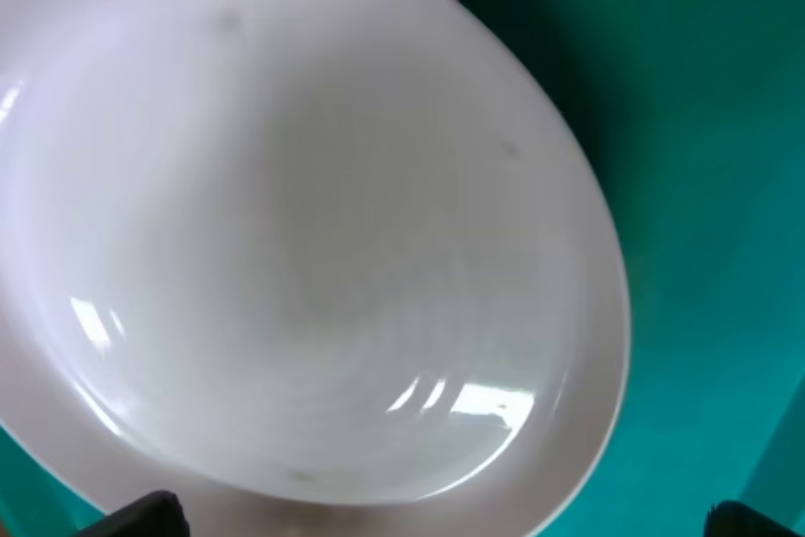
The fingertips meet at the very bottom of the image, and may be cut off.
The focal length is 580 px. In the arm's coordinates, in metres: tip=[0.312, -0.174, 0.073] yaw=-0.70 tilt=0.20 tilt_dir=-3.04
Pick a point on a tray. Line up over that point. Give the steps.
Tray: at (793, 124)
Where the gripper would land: (480, 310)
Offset right in the picture ≈ 0.064 m
Offset up in the picture ≈ 0.048 m
Picture right, in the arm's axes = (cos(yaw), sin(yaw)) = (cos(-0.70), sin(-0.70)) = (0.765, -0.644)
Picture up, in the arm's axes = (-sin(yaw), cos(yaw)) = (0.644, 0.765)
Move = offset right × picture right + offset up × picture up = 0.064 × (0.765, -0.644) + 0.048 × (0.644, 0.765) = (0.080, -0.004) m
Target = tip + move = (0.312, -0.174) + (0.080, -0.004) = (0.392, -0.178) m
Distance to move = √(0.080² + (-0.004)²) = 0.080 m
Lined up to begin with (within 0.02 m)? 0.080 ≥ 0.02, so no
